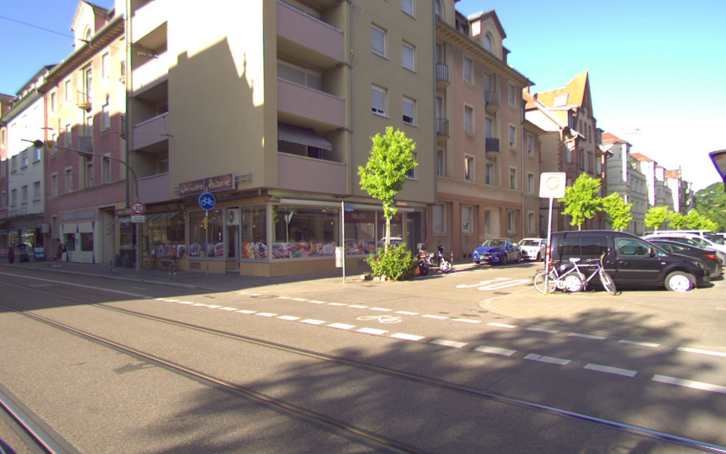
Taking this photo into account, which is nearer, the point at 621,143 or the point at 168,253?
the point at 168,253

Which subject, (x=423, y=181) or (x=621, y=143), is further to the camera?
(x=621, y=143)

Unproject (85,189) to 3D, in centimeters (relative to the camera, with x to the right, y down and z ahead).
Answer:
(-1855, -243, 3035)

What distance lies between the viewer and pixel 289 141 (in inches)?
682

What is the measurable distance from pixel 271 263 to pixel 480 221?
57.6ft

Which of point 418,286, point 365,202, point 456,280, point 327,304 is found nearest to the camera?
point 327,304

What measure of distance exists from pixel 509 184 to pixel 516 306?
25.7m

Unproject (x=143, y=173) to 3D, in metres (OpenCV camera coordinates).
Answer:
(-11.85, -2.78, 24.50)

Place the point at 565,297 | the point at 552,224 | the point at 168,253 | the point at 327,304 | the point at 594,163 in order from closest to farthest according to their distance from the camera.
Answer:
the point at 327,304 → the point at 565,297 → the point at 168,253 → the point at 552,224 → the point at 594,163

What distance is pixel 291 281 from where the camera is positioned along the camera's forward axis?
53.8 ft

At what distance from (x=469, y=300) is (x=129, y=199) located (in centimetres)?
1979

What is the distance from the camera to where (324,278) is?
17.2m

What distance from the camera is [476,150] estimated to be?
3043cm

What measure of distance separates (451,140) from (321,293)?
17.9 m

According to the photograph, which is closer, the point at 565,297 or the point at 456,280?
the point at 565,297

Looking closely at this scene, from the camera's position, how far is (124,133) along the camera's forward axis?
26707 mm

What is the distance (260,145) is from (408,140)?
5.52 meters

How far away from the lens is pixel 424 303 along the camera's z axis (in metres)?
10.5

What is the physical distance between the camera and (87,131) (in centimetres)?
3145

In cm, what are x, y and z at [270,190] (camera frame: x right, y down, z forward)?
(-351, -136, 1729)

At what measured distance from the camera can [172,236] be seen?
30.5 meters

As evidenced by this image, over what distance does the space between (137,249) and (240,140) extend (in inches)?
500

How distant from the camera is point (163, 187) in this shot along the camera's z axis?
71.3 feet
